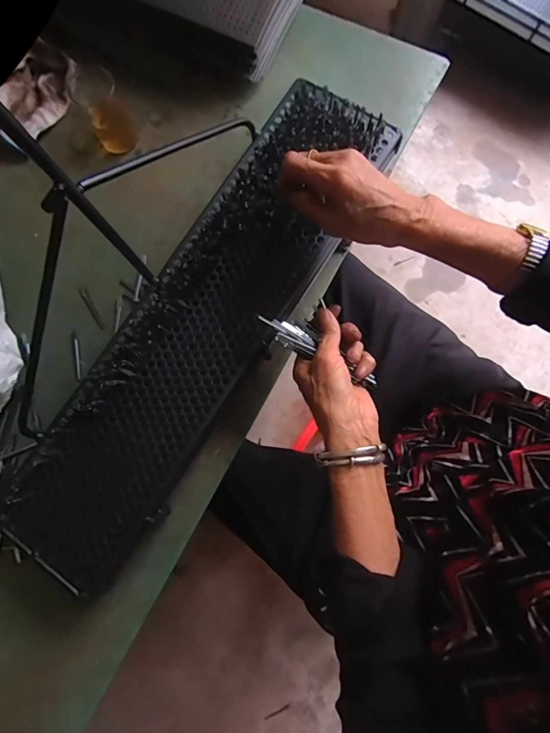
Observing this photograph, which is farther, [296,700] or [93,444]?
[296,700]

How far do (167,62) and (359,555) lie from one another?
0.681m

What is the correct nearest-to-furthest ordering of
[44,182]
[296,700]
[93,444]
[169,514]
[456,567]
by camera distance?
[456,567] < [93,444] < [169,514] < [44,182] < [296,700]

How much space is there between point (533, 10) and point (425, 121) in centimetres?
34.9

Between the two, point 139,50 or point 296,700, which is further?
point 296,700

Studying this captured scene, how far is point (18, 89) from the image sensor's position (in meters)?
0.521

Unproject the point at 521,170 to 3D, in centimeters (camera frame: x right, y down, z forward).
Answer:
(76.0, -60.4, 116.1)

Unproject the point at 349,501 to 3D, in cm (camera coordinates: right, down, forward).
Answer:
(6.1, 11.1, 30.9)

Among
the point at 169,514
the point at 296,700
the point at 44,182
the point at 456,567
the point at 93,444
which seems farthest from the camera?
the point at 296,700

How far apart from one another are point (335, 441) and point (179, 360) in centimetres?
19.6

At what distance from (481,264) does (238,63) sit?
0.434 metres

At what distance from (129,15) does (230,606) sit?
119.3cm

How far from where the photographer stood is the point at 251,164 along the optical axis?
42.9 centimetres

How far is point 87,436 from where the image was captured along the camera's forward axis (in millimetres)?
401

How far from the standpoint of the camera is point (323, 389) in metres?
0.328

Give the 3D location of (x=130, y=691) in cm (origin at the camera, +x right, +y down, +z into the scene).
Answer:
(-35.1, 78.6, 90.9)

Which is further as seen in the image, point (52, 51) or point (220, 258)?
point (52, 51)

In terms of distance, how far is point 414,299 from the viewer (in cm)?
112.4

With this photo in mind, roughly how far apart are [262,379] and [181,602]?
78.0 cm

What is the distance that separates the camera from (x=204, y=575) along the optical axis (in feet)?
3.146

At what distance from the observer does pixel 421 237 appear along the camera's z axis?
13.47 inches

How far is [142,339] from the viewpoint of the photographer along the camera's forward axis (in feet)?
1.309

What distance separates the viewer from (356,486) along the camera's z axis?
1.015 ft
